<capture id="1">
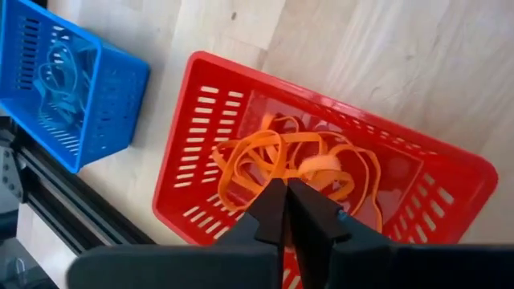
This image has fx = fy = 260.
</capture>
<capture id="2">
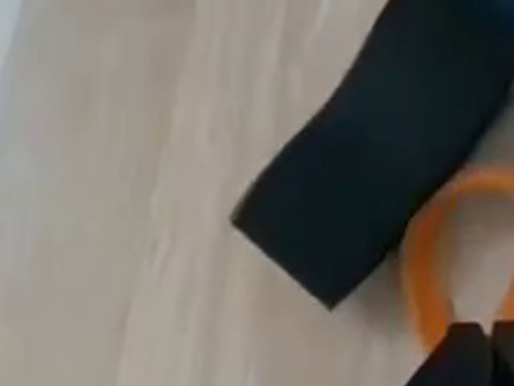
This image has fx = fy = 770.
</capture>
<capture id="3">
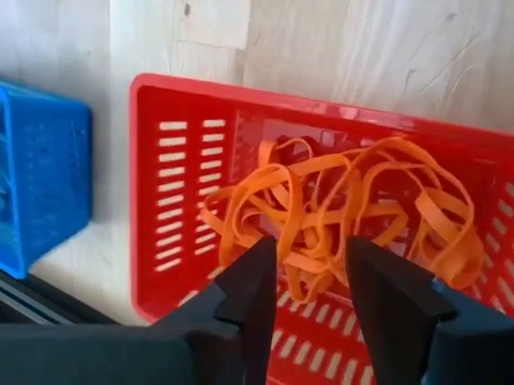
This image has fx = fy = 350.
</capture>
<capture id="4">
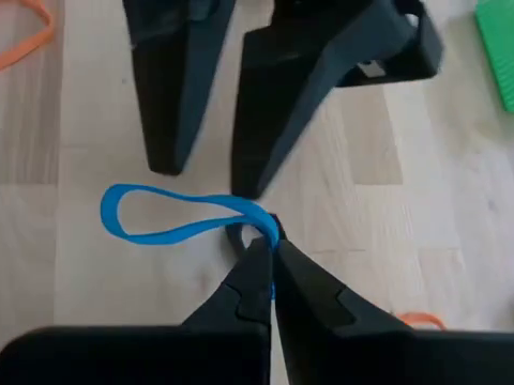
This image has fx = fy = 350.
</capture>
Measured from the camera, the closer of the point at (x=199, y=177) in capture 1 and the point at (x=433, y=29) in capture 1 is the point at (x=433, y=29) in capture 1.
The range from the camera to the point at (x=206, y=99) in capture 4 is 8.9 centimetres.
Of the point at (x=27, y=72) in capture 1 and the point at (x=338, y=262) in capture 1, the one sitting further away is the point at (x=27, y=72) in capture 1.
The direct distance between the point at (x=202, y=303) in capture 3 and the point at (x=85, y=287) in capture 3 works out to 26.8 centimetres.
